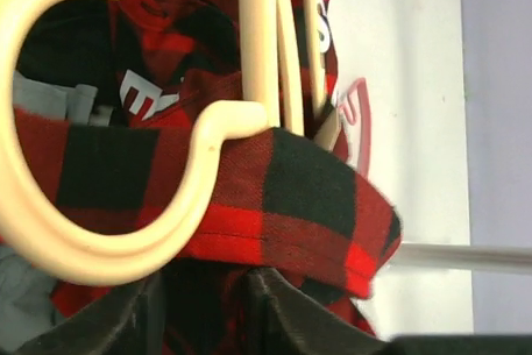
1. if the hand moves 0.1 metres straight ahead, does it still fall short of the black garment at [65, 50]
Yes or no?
Yes.
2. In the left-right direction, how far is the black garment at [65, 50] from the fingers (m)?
Left by 0.102 metres.
